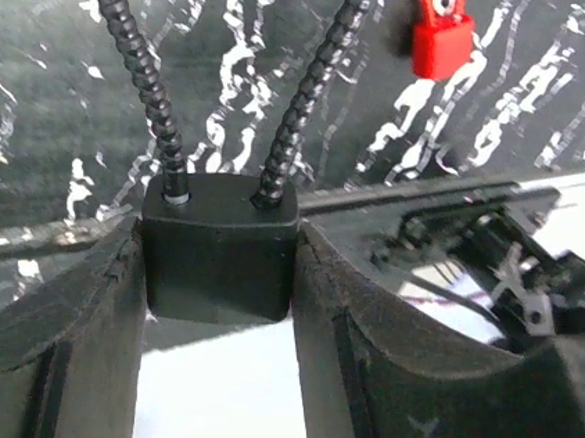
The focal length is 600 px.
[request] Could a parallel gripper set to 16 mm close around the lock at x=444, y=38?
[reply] No.
